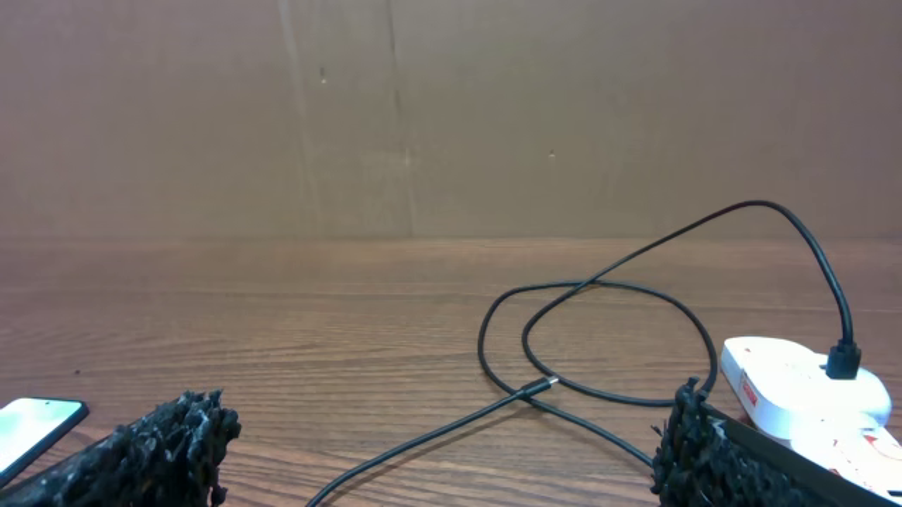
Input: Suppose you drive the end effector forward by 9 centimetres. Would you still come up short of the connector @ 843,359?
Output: Yes.
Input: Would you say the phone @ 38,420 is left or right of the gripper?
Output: Left.
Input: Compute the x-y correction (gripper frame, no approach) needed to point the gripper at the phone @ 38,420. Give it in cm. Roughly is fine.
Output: 33 centimetres left; 20 centimetres down.
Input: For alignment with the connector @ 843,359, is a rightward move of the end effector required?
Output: Yes.
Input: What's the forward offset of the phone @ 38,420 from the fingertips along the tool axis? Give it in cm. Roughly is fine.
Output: 20 centimetres.
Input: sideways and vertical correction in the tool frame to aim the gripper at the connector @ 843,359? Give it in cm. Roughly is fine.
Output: 23 centimetres right; 10 centimetres down.
